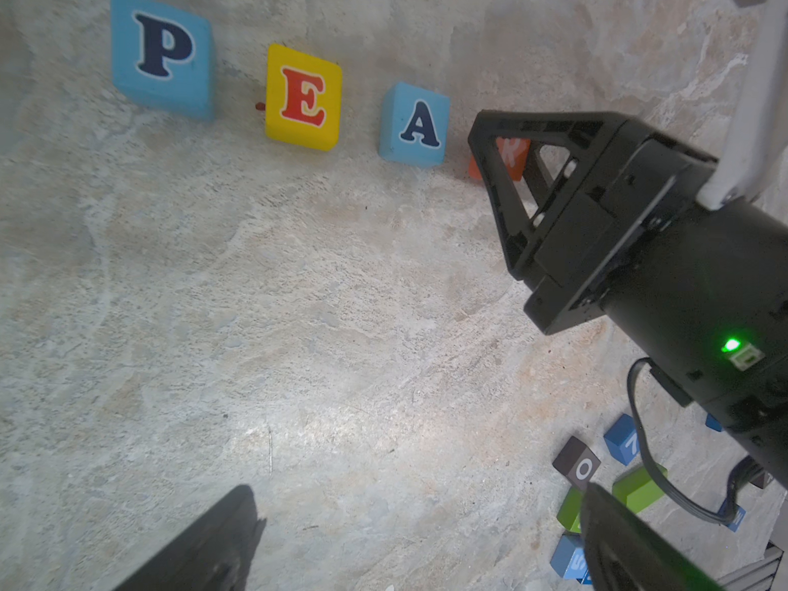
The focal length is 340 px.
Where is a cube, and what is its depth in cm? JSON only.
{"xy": [416, 108], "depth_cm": 15.8}
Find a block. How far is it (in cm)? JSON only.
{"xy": [162, 53], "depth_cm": 11.7}
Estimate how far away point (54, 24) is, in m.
0.12
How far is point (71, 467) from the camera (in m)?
0.14
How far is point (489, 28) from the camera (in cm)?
18.0
